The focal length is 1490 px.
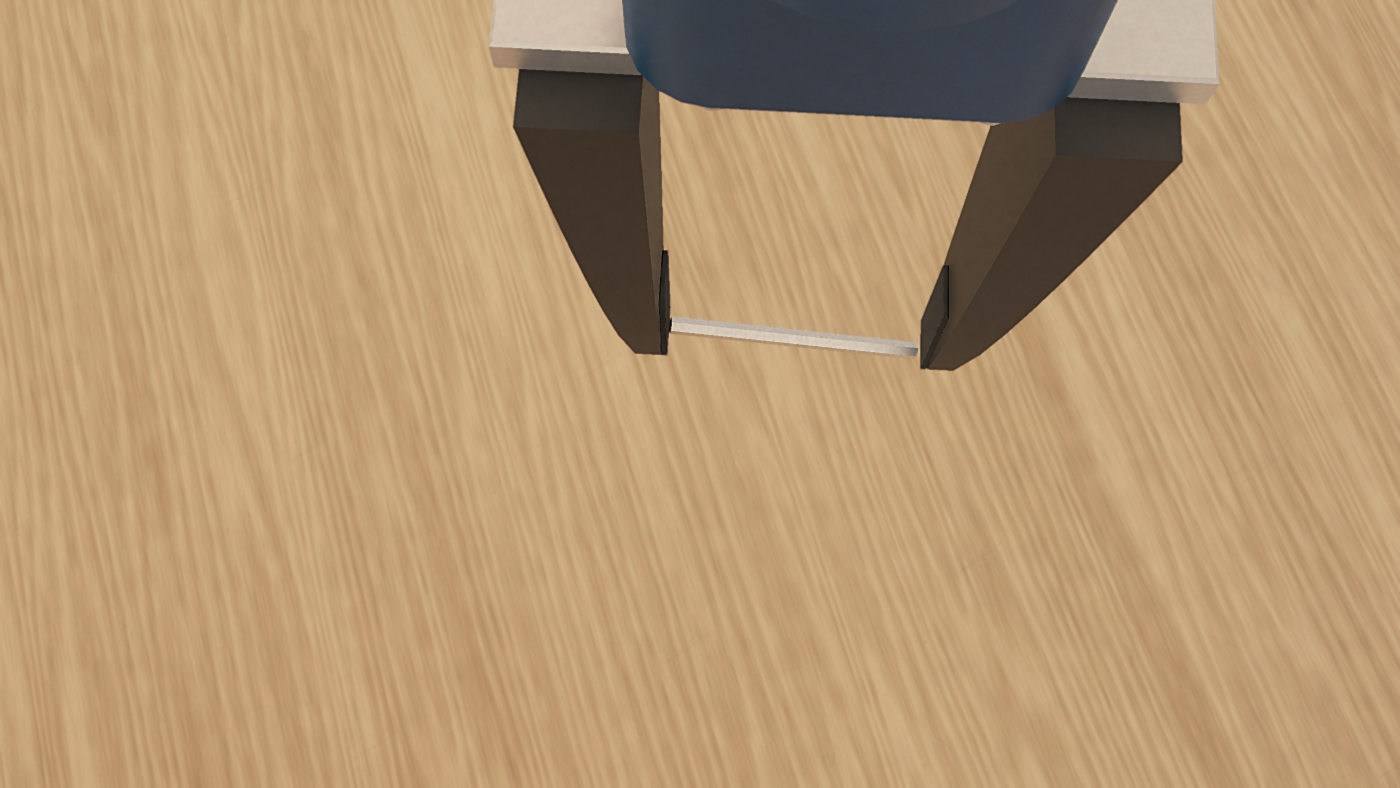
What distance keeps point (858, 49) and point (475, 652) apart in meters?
1.259

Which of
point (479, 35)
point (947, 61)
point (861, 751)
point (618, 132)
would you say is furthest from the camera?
point (479, 35)

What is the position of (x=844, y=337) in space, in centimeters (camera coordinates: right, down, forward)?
(2.9, -1.1, 29.6)

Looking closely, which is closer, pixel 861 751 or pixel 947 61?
pixel 947 61

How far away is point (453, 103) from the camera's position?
1578 mm

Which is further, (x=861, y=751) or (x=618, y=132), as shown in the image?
(x=861, y=751)

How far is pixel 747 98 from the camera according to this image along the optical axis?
176mm

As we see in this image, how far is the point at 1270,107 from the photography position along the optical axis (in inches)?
62.75

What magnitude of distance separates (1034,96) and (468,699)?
1.250 metres

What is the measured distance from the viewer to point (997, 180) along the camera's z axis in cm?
22.6

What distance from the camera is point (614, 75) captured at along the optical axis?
0.189 metres

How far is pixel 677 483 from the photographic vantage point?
4.703 ft

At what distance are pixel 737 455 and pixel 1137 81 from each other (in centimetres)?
126.5

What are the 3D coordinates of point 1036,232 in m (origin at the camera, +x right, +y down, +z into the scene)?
(0.048, -0.023, 0.212)

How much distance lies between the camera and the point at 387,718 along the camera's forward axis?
135.0cm

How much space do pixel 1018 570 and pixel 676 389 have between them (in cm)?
37.2

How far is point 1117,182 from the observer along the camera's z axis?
19.3 cm

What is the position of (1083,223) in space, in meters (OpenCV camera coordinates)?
(0.054, -0.024, 0.208)

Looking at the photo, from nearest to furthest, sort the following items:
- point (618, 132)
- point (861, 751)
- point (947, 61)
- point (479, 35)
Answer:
1. point (947, 61)
2. point (618, 132)
3. point (861, 751)
4. point (479, 35)

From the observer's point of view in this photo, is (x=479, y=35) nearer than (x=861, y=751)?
No

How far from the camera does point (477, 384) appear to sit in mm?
1466

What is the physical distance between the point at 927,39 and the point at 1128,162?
39 mm

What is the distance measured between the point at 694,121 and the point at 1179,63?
1.415 m
